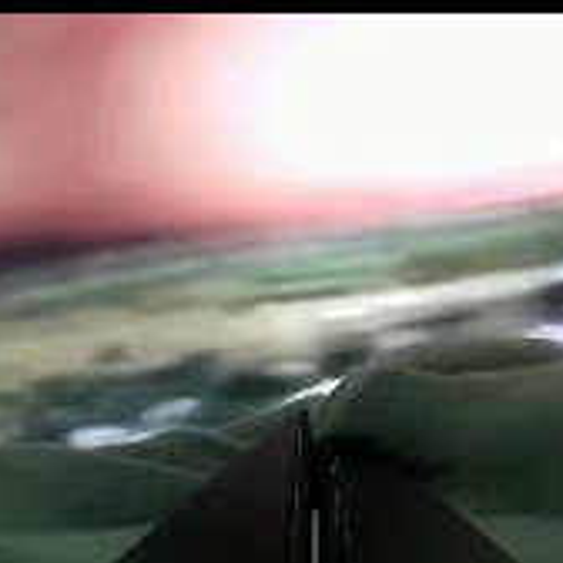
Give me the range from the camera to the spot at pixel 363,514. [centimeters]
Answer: 12.0 centimeters.
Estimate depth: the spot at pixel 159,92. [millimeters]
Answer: 469 millimeters.
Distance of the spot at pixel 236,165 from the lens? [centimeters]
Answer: 46.2 centimeters.
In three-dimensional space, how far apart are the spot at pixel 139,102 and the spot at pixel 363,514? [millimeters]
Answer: 394 millimeters.
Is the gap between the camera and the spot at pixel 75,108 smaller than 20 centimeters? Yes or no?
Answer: No.
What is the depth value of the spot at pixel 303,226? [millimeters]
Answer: 451 millimeters.
